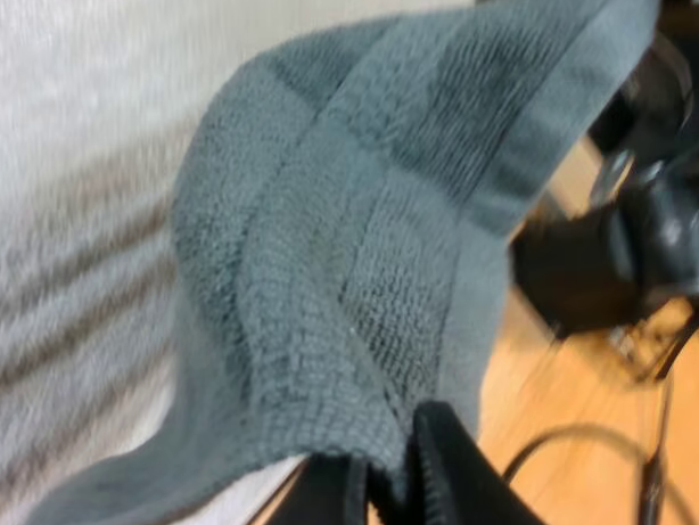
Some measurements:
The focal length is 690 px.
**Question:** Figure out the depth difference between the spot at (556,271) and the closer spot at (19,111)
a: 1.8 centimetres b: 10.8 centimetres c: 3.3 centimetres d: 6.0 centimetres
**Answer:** b

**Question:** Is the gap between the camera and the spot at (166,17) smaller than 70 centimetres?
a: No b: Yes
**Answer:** b

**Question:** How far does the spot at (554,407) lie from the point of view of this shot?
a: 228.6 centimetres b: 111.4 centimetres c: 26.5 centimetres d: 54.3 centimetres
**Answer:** d

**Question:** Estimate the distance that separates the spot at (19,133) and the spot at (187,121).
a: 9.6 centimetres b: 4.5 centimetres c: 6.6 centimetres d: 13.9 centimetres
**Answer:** a

